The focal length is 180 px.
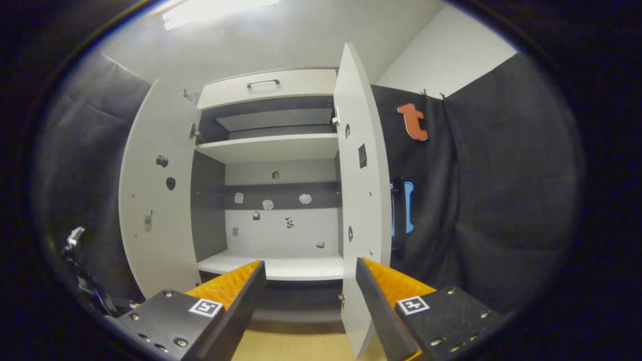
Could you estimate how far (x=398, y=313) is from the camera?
0.059 metres

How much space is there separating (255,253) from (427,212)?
3.067ft

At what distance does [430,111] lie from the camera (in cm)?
97.2

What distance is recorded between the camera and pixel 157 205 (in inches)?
11.61

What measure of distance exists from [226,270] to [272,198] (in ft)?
1.293

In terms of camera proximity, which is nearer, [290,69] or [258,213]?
[290,69]

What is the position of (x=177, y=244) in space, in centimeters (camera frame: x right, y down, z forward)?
(-39.7, 19.8, 34.8)

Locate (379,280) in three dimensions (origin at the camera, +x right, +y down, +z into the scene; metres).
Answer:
(0.044, 0.081, 0.107)

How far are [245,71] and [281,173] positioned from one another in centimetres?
186.1

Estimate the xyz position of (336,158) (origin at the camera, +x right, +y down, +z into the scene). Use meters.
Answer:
(0.062, -0.103, 0.717)

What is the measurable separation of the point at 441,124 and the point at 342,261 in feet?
3.729

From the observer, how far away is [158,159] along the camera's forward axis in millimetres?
303

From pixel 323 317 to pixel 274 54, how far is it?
243.7 cm

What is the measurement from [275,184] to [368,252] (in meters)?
0.586

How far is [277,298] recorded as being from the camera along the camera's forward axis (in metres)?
0.571

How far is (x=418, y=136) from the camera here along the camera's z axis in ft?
3.059

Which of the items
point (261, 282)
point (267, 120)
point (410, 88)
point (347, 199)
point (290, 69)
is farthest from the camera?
point (410, 88)

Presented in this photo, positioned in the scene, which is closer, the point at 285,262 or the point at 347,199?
the point at 347,199

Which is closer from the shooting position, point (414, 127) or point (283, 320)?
point (283, 320)

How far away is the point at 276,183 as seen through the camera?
2.501 ft

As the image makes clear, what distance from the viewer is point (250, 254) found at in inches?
26.70

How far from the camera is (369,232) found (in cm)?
26.1

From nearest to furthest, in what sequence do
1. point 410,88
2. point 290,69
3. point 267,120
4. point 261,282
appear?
point 261,282
point 290,69
point 267,120
point 410,88
